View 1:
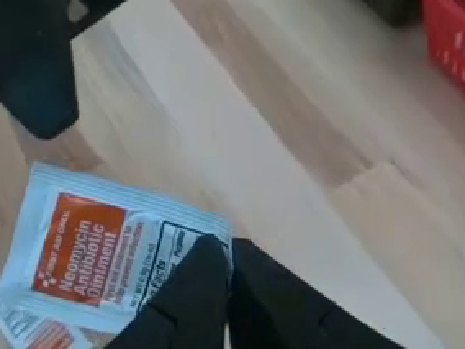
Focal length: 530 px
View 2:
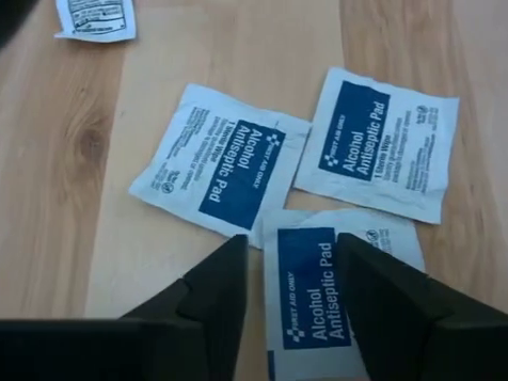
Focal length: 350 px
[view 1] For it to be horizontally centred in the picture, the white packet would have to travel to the right.
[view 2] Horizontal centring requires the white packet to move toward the left.
